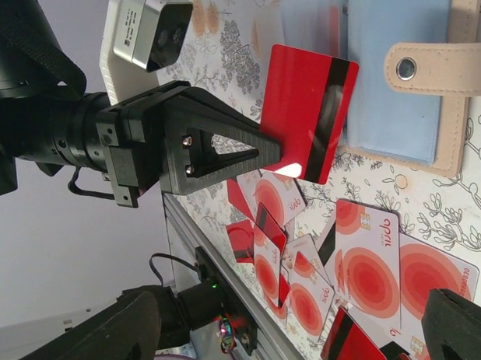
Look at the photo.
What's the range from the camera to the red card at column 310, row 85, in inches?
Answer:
8.0
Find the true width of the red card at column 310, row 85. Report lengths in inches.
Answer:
2.1
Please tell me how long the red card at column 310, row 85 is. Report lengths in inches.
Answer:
3.2
